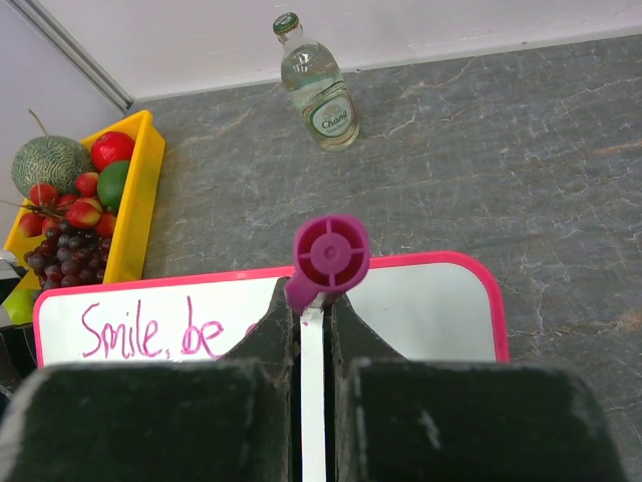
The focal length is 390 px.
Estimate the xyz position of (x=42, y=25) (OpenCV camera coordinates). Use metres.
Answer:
(-0.508, -0.396, 0.713)

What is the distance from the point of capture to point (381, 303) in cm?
20.0

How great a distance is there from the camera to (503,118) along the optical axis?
1.429 ft

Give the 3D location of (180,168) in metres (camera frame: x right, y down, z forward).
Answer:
(-0.224, -0.118, 0.631)

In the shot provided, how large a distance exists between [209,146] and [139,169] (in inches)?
4.44

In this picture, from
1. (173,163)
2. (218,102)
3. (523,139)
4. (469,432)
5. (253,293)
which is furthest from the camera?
(218,102)

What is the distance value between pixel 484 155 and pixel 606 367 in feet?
0.763

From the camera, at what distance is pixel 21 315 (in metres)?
0.495

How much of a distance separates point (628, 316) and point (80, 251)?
601 millimetres

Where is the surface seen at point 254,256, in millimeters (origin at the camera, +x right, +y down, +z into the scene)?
(-78, 18, 476)

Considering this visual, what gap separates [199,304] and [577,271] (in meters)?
0.304

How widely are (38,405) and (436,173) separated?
439 mm

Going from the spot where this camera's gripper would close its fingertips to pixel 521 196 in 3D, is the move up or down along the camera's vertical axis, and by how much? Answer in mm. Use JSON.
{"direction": "up", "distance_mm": 63}

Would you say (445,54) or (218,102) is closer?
(445,54)

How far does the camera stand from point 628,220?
33.2 centimetres

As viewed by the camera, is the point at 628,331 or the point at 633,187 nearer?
the point at 628,331

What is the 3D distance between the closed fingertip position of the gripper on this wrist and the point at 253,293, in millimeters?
94

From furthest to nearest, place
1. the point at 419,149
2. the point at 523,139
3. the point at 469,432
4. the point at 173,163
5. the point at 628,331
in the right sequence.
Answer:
the point at 173,163, the point at 419,149, the point at 523,139, the point at 628,331, the point at 469,432

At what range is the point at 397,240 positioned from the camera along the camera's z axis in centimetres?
41.0

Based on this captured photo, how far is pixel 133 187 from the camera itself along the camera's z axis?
554 mm

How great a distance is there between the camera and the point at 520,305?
332 mm

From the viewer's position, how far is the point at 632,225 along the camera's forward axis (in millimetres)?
329

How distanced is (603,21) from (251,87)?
1.636 ft

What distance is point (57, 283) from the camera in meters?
0.492

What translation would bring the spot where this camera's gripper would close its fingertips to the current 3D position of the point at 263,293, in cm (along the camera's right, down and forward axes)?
(-3.1, 1.3, 8.3)

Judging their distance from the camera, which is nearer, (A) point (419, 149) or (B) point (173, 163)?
(A) point (419, 149)

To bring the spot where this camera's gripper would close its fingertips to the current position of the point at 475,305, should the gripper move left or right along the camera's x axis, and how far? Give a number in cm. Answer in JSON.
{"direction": "right", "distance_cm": 7.5}
